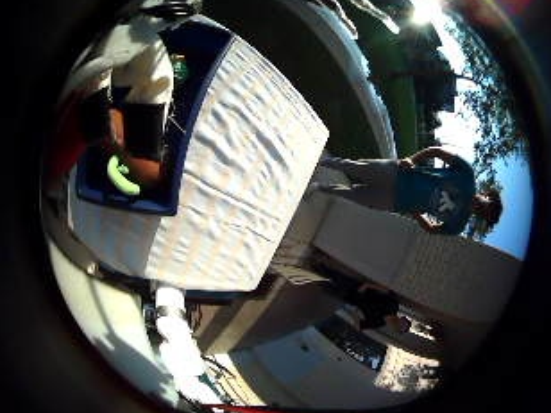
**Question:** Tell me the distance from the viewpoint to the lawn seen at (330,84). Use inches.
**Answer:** 52.5

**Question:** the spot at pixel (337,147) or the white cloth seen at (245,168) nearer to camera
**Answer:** white cloth seen at (245,168)

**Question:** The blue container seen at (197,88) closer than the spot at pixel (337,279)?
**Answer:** Yes.

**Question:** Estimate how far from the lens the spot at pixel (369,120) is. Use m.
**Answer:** 1.979

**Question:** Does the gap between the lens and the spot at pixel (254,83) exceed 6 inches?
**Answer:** Yes.

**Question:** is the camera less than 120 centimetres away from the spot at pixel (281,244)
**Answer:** No.

